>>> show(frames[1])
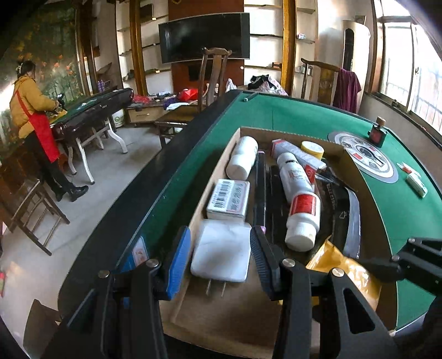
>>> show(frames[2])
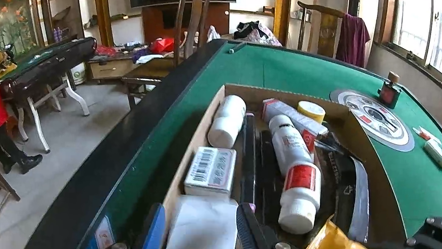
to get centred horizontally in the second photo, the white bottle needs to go left.
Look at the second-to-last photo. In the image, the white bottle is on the right.
